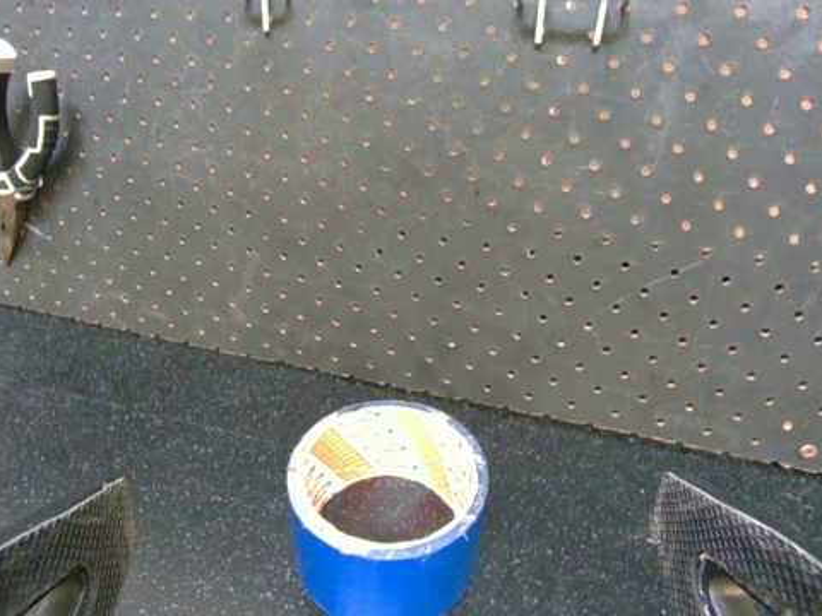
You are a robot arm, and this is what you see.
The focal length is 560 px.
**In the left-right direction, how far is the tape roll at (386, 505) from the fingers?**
Left by 0.007 metres

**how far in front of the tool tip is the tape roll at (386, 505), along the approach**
Around 0.135 metres

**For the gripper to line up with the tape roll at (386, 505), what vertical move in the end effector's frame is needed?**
Down by 0.151 metres

